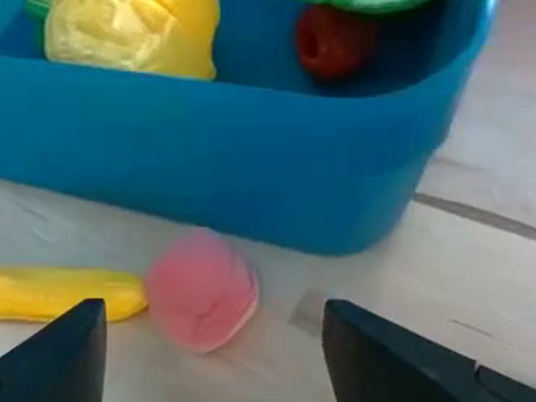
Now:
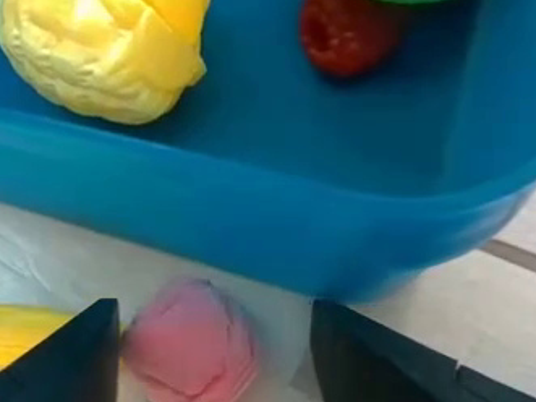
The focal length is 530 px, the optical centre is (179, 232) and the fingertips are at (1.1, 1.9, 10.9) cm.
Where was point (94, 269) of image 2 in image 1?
[118, 238]
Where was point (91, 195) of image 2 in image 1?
[114, 158]
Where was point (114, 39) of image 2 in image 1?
[144, 41]
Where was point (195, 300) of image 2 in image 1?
[205, 245]
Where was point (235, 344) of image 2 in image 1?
[238, 281]
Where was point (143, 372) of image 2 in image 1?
[155, 312]
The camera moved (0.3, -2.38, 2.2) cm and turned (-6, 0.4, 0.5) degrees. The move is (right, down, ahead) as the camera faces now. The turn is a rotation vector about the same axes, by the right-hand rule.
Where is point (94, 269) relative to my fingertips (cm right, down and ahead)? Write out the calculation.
In image 1: (118, 238)
Lens distortion: small
With the camera's turn undone = (118, 238) rotated by (6, -0.4, -0.5) degrees = (114, 183)
Parallax in y = 183 - 269 = -86 px
Pixels from centre = 183 - 232 = -49 px
Depth = (focal length * move down - pixels from centre * move ahead) / parallax = (530 * (-2.38) - (-49) * 2.2) / (-86) = (-1261.4 - (-107.8)) / (-86) = -1153.6 / (-86) = 13.4 cm
Right of the camera = (x - centre x) * depth / focal length = (94 - 179) * 13.4 / 530 = -2.1 cm
Down from the camera = (y - centre y) * depth / focal length = (269 - 232) * 13.4 / 530 = 0.9 cm
Offset = (right, down, depth) - fingertips = (-2.1, 0.9, 13.4) - (1.1, 1.9, 10.9) = (-3.2, -1.0, 2.5) cm
Between the fingers? no
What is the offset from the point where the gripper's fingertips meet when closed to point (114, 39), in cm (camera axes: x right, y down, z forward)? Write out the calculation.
In image 1: (144, 41)
Lens distortion: small
With the camera's turn undone = (144, 41) rotated by (6, -0.4, -0.5) degrees = (137, -24)
Parallax in y = -24 - 39 = -63 px
Pixels from centre = -24 - 232 = -256 px
Depth = (focal length * move down - pixels from centre * move ahead) / parallax = (530 * (-2.38) - (-256) * 2.2) / (-63) = (-1261.4 - (-563.2)) / (-63) = -698.2 / (-63) = 11.1 cm
Right of the camera = (x - centre x) * depth / focal length = (114 - 179) * 11.1 / 530 = -1.4 cm
Down from the camera = (y - centre y) * depth / focal length = (39 - 232) * 11.1 / 530 = -4.0 cm
Offset = (right, down, depth) - fingertips = (-1.4, -4.0, 11.1) - (1.1, 1.9, 10.9) = (-2.5, -5.9, 0.2) cm
Between the fingers? no
